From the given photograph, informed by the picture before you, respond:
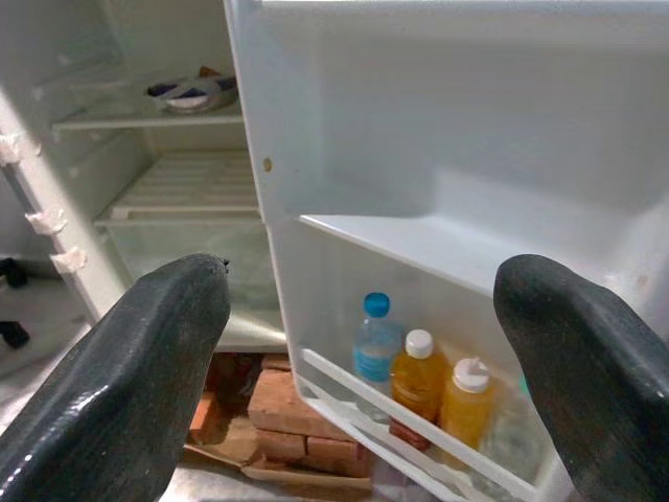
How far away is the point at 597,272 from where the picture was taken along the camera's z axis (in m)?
0.336

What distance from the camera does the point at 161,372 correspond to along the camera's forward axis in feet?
0.216

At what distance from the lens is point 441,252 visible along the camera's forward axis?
392mm

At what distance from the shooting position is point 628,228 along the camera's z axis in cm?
30.8

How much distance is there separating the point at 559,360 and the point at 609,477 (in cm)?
1.9

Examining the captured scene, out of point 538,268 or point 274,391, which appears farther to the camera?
point 274,391

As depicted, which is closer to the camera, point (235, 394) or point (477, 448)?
point (477, 448)

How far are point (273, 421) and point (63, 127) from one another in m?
0.614

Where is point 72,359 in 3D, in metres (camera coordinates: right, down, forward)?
(-0.038, 0.016, 0.061)

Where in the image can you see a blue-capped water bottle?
[374, 340]

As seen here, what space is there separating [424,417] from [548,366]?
483 millimetres

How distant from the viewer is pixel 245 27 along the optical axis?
0.362m

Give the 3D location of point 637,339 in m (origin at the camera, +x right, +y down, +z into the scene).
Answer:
(0.045, 0.014, 0.063)

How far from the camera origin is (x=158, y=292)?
0.239 feet

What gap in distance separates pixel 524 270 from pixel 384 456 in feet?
1.865

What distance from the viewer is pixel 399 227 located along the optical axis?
42.9cm

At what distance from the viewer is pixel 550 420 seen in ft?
0.266

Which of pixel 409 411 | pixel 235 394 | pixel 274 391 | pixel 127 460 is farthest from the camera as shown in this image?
pixel 235 394
